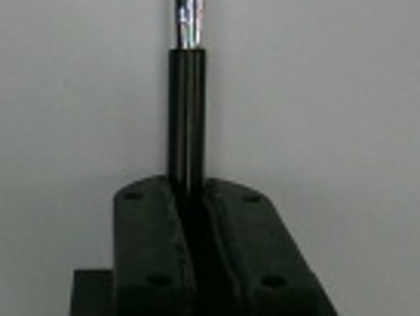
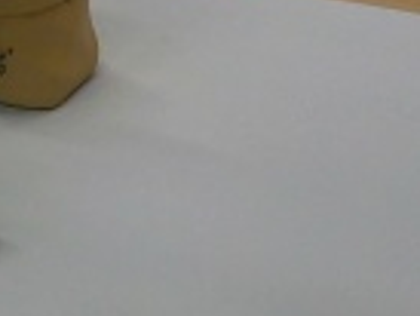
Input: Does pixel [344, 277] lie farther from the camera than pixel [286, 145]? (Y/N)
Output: N.
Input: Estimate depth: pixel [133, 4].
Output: 0.471 m.
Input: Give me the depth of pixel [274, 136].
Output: 0.340 m.
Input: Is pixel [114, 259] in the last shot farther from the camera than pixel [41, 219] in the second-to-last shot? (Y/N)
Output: Y.
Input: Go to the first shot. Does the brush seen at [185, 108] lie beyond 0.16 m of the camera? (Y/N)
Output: N.
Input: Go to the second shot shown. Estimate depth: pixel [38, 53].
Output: 0.345 m.
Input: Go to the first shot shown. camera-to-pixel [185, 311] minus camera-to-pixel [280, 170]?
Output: -0.039 m.
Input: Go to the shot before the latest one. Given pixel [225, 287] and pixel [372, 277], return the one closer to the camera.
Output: Pixel [225, 287].
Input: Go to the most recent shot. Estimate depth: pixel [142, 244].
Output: 0.280 m.
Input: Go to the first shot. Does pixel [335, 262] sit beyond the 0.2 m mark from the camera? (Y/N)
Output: N.
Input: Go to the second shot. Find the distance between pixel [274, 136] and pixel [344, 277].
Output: 0.097 m.
